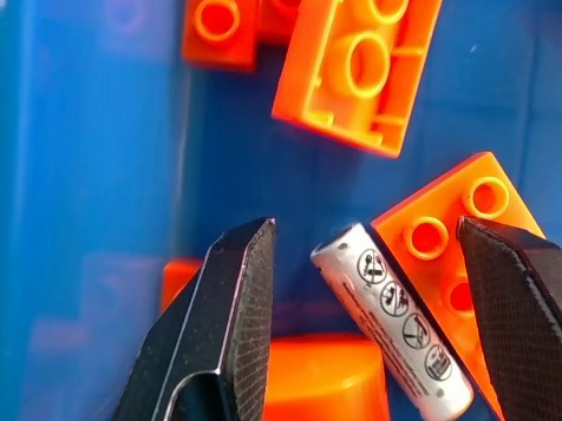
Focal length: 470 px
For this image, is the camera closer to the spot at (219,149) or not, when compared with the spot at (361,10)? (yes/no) No.
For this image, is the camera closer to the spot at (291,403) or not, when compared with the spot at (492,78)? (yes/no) Yes.
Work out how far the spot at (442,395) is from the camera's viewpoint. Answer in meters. 0.109 m.
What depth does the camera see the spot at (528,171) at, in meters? 0.119 m.
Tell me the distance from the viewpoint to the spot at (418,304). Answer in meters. 0.110 m.
